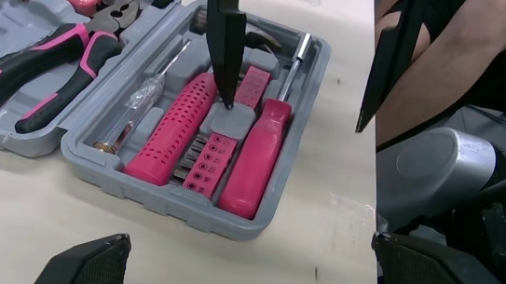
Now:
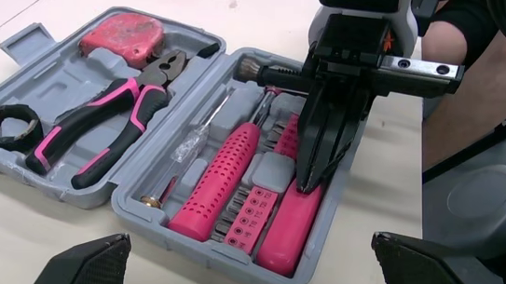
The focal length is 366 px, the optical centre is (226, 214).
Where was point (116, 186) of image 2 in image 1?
[65, 131]
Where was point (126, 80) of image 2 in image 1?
[74, 25]
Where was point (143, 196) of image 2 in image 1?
[95, 142]
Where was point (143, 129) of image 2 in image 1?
[93, 76]
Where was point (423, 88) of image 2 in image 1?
moved
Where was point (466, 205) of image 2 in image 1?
[414, 166]
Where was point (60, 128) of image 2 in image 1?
[0, 71]
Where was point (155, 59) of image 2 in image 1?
[105, 6]
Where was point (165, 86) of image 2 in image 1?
[117, 33]
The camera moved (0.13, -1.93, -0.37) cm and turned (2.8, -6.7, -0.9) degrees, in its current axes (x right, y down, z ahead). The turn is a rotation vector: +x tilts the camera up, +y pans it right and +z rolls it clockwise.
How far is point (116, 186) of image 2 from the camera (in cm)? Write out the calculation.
Same point in image 1: (65, 131)
Lens distortion: small
Corrected for the turn = (65, 131) rotated by (-2.8, 6.7, 0.9) degrees = (116, 151)
Disparity in y = 151 - 186 = -35 px
Pixels from centre = 151 - 214 = -63 px
Depth = (focal length * move down - pixels from centre * move ahead) / disparity = (366 * (-1.93) - (-63) * (-0.37)) / (-35) = (-706.38 - 23.31) / (-35) = -729.69 / (-35) = 20.8 cm
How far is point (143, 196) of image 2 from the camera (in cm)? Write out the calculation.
Same point in image 1: (95, 142)
Lens distortion: small
Corrected for the turn = (95, 142) rotated by (-2.8, 6.7, 0.9) degrees = (143, 161)
Disparity in y = 161 - 196 = -35 px
Pixels from centre = 161 - 214 = -53 px
Depth = (focal length * move down - pixels from centre * move ahead) / disparity = (366 * (-1.93) - (-53) * (-0.37)) / (-35) = (-706.38 - 19.61) / (-35) = -725.99 / (-35) = 20.7 cm
